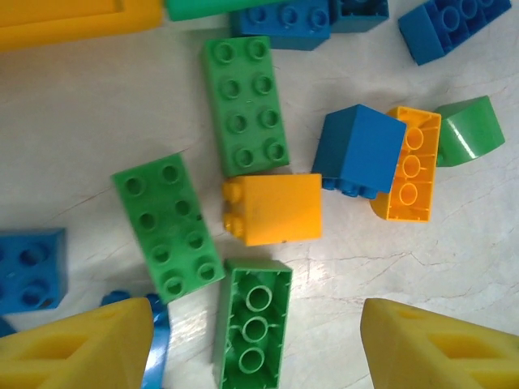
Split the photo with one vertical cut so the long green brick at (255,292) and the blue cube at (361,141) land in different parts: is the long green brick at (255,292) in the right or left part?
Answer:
left
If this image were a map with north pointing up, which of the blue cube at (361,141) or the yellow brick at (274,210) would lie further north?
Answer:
the blue cube
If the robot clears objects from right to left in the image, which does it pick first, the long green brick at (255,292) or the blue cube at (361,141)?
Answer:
the blue cube
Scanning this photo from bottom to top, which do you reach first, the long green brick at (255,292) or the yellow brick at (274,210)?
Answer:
the long green brick
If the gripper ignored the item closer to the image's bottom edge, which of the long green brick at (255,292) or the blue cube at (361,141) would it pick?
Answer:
the blue cube
